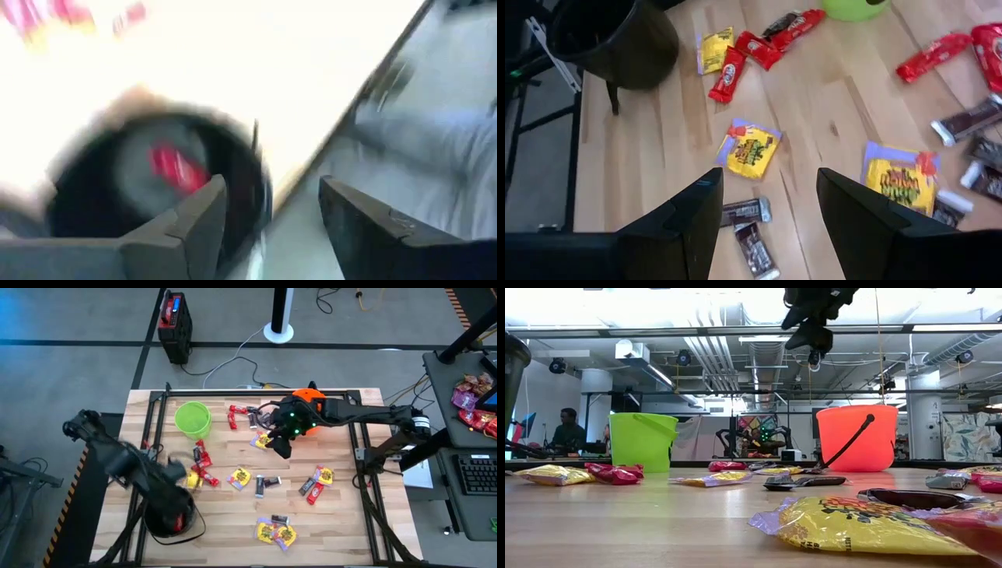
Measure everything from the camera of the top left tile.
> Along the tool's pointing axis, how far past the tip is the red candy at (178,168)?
approx. 0.143 m
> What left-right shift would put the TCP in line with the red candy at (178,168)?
left 0.087 m
